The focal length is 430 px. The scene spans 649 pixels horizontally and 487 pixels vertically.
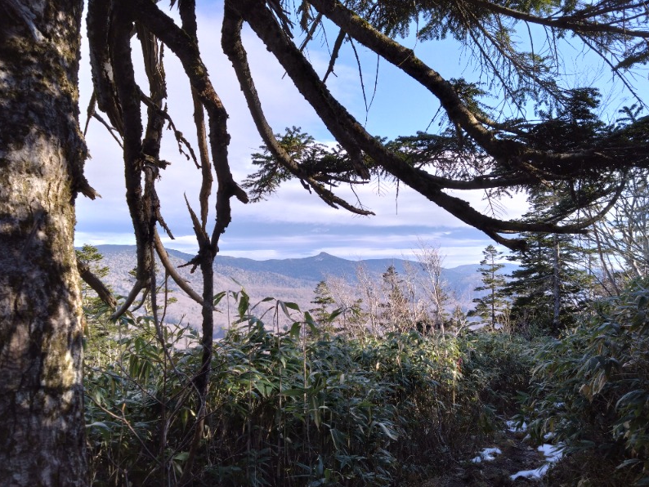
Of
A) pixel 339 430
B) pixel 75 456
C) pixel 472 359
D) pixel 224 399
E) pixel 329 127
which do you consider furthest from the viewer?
pixel 472 359

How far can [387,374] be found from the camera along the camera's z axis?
3.94 meters

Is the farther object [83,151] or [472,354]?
[472,354]

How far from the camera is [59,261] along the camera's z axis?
3.28 ft

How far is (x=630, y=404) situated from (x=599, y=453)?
62cm

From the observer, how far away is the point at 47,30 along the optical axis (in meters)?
1.08

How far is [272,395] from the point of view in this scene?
2.13 m

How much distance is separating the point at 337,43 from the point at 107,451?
6.89 feet

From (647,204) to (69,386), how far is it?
7446 mm

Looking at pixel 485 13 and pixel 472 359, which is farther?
pixel 472 359

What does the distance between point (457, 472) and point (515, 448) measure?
1.09 m

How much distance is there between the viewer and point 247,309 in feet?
7.08

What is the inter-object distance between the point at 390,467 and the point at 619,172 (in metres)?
2.41

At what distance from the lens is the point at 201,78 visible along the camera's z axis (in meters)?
1.57

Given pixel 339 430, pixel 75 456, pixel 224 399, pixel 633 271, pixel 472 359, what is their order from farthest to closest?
pixel 633 271
pixel 472 359
pixel 339 430
pixel 224 399
pixel 75 456

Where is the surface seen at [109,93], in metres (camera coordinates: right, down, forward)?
(-0.83, -0.58, 1.68)

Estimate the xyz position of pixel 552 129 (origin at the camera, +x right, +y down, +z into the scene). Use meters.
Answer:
(1.15, -0.58, 2.20)

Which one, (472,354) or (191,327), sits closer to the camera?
(191,327)

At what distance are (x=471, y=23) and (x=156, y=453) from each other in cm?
290

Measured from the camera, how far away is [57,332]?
0.96 meters

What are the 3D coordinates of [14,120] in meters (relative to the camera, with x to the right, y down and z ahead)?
(-0.69, -0.28, 0.97)

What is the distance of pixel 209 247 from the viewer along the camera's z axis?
61.5 inches

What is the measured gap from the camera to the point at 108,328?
6.91ft
